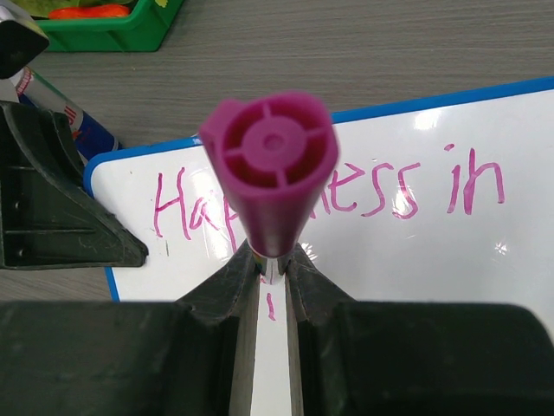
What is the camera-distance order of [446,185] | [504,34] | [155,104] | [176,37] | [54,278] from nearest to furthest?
1. [446,185]
2. [504,34]
3. [54,278]
4. [155,104]
5. [176,37]

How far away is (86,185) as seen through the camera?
0.23 meters

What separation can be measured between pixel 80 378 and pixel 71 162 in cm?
24.5

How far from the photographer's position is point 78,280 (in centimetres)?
36.2

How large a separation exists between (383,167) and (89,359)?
16.3cm

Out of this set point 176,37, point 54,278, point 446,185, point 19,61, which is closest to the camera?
point 446,185

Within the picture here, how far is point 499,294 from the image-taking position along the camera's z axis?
0.17 m

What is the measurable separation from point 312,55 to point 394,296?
302mm

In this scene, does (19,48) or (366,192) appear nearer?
(366,192)

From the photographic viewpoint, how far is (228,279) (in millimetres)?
98

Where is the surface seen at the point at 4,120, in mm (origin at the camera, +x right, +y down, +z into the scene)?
(-156, -49, 192)

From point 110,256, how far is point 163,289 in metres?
0.04

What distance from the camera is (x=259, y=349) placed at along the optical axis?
21.8 centimetres

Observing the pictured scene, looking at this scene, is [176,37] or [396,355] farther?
[176,37]

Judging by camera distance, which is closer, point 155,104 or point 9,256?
point 9,256

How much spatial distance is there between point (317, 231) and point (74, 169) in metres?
0.17

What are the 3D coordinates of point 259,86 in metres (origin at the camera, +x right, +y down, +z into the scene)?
(-0.022, -0.141, 0.395)

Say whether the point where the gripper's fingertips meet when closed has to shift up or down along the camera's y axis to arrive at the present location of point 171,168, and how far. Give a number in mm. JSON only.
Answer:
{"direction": "up", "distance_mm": 42}

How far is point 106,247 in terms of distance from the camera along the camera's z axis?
21.9 cm

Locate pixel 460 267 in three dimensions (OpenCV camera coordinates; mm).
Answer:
(94, 31, 174)

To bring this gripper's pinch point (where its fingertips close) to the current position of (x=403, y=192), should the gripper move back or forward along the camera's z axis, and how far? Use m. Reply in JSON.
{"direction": "forward", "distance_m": 0.024}

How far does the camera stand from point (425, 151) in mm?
167

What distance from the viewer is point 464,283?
175 mm

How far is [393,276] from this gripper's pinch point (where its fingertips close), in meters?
0.08

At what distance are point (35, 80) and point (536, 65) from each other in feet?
1.52

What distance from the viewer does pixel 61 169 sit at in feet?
0.76

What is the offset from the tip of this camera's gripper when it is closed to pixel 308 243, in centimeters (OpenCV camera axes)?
(2.0, 0.2, 4.4)
